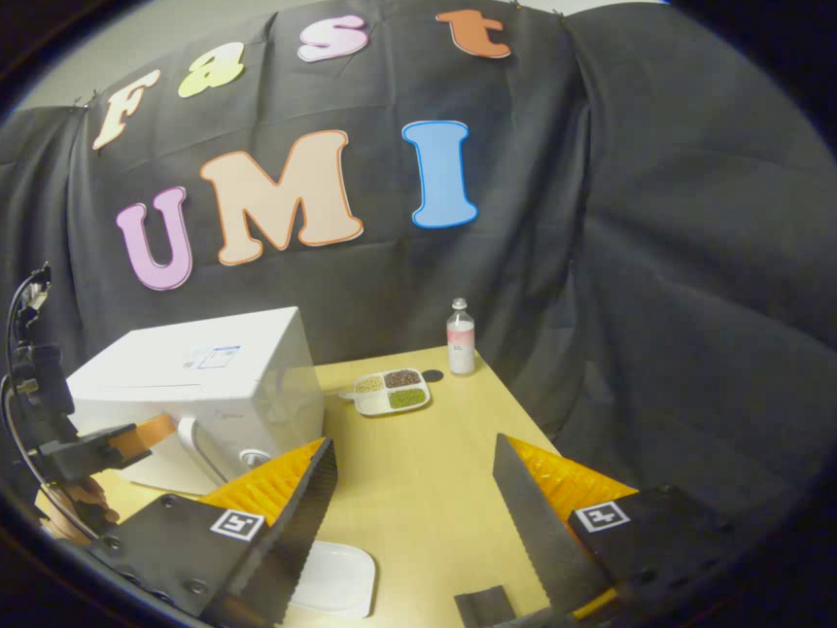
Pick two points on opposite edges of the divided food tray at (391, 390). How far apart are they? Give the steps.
Physical span ≈ 17.4 cm
Edges: (347, 399), (428, 386)
Span in pixels = √((428 − 347)² + (399 − 386)²) = 82 px
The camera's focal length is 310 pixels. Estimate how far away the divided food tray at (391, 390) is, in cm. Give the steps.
Distance = focal length × physical span / span in pixels = 310 × 17.4 / 82 = 65.8 cm
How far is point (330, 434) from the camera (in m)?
0.538
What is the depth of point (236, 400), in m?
0.276
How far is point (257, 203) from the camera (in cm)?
61.9
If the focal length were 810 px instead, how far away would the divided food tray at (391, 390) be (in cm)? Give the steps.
Distance = focal length × physical span / span in pixels = 810 × 17.4 / 82 = 171.9 cm
